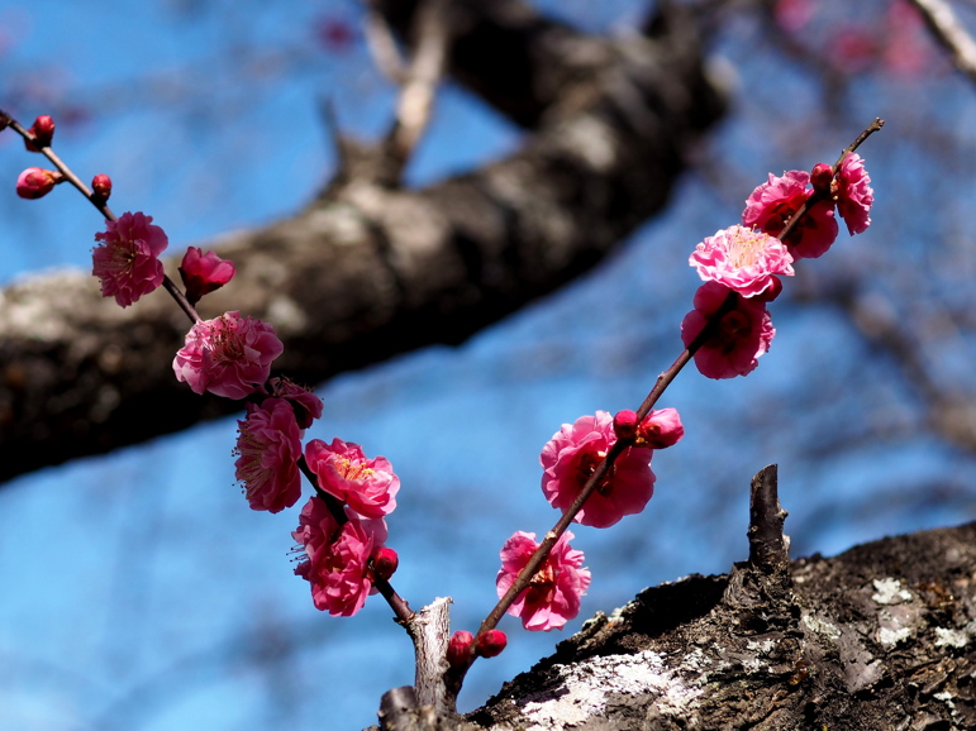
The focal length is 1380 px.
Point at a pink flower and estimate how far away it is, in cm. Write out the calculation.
Position in the image: (337, 557)
Edge pixels: (318, 496), (347, 616)
Apparent span = √((347 - 318)² + (616 - 496)²) = 123 px
True span ≈ 2.7 cm
Depth = focal length · true span / apparent span = 1380 · 2.7 / 123 = 30.3 cm
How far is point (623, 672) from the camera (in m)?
0.301
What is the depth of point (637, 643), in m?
0.311
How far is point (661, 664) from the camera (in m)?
0.303
